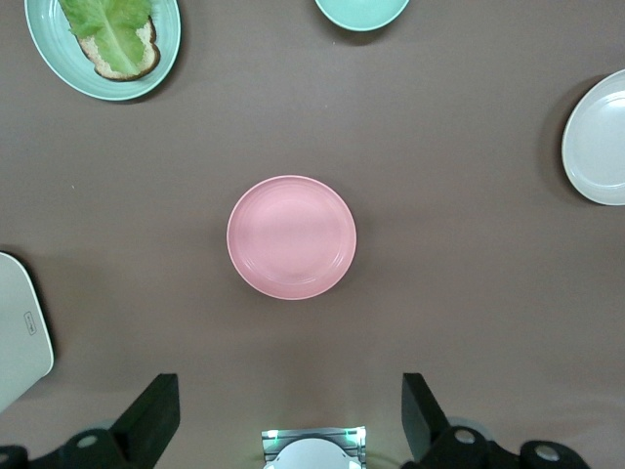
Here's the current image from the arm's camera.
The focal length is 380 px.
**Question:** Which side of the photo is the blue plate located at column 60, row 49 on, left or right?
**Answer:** left

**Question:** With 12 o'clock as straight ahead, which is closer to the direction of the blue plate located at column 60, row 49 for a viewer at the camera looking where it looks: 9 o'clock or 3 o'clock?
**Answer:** 9 o'clock

